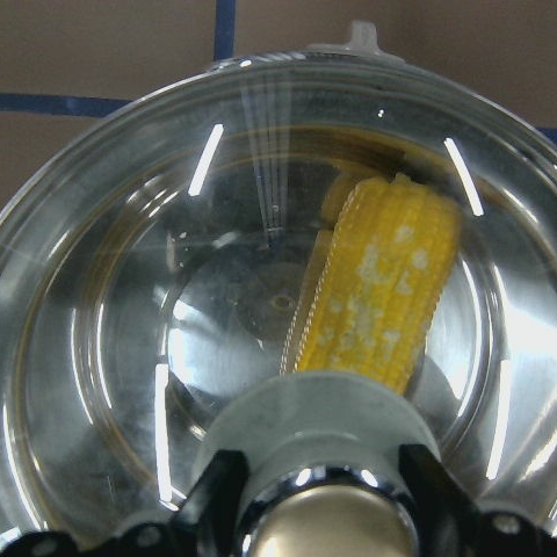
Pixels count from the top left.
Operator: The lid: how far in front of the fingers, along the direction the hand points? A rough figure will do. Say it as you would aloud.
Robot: Ten centimetres.
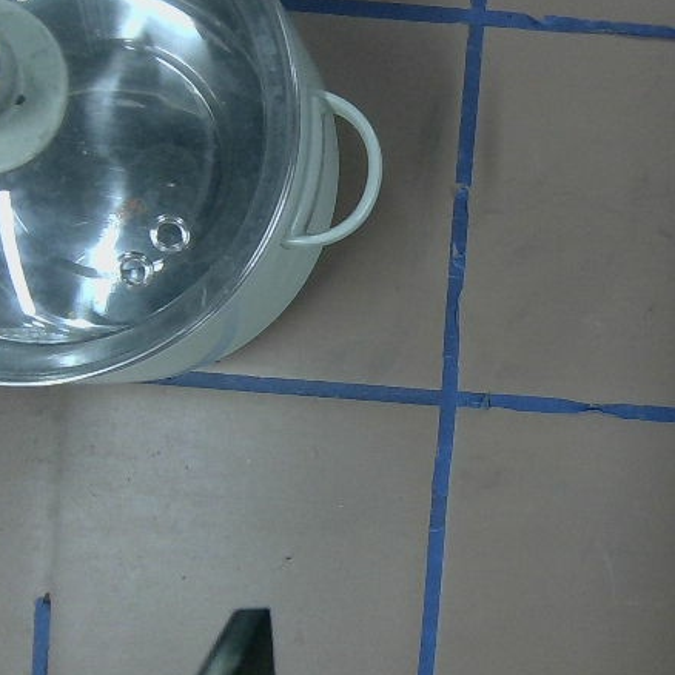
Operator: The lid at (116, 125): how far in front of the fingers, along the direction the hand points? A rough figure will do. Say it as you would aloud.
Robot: Twenty-one centimetres.
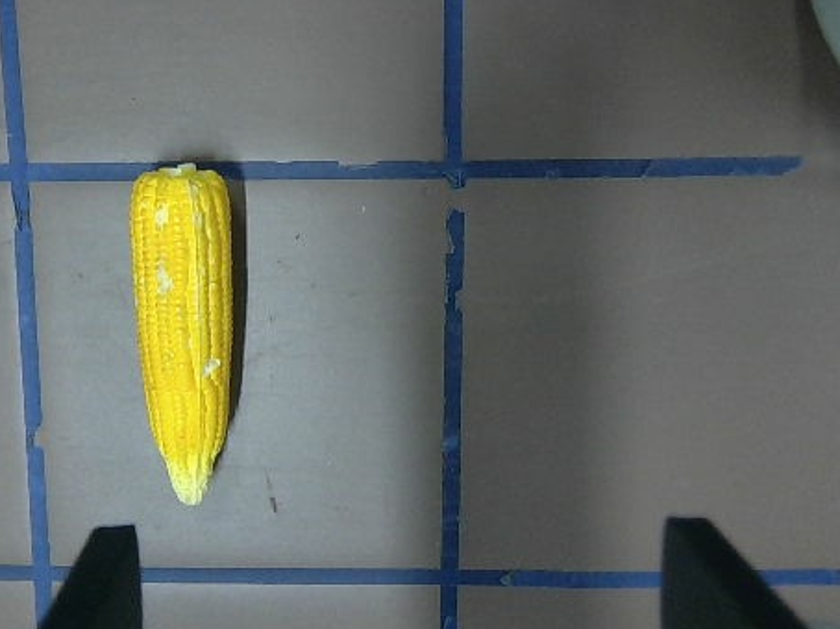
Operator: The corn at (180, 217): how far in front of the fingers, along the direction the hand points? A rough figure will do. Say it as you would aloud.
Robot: Twenty-seven centimetres.
